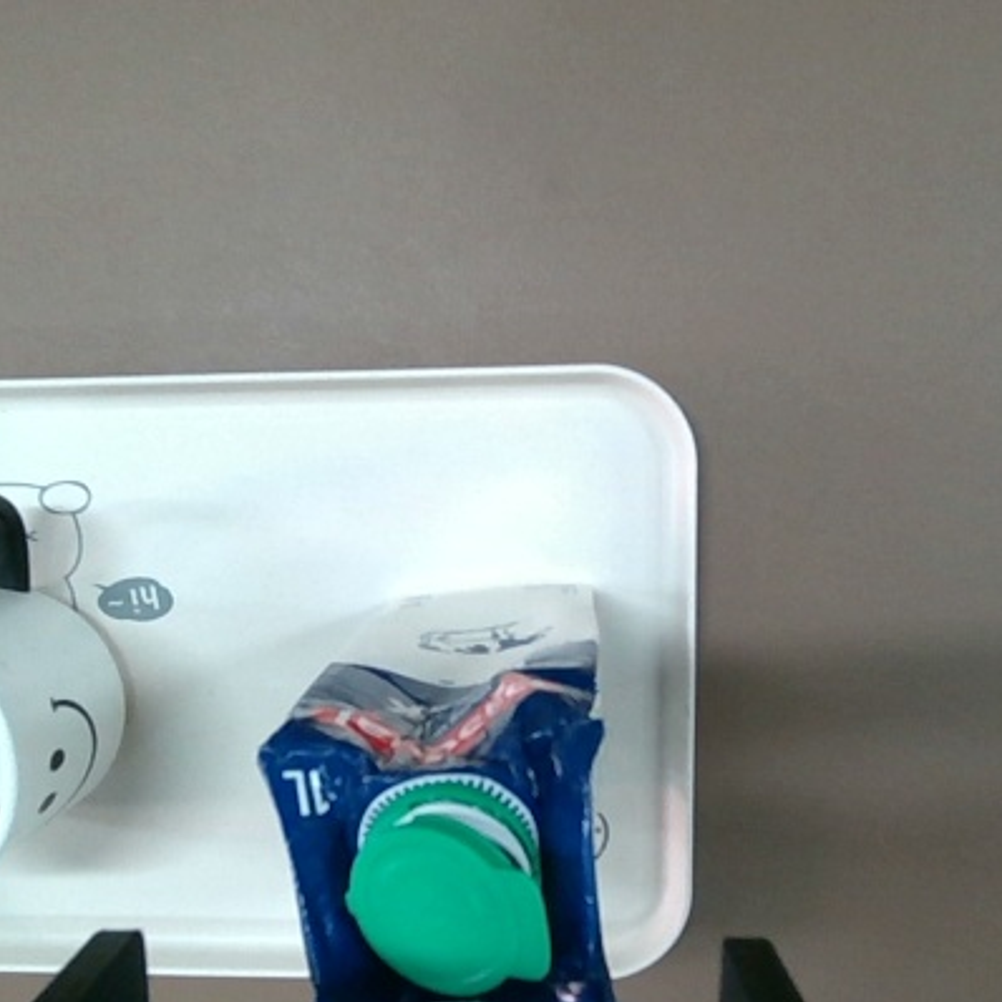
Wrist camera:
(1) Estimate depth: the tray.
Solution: 13.8 in
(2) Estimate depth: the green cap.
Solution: 6.9 in
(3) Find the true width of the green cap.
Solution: 1.4 in
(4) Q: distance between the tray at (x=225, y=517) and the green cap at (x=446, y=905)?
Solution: 8.5 in
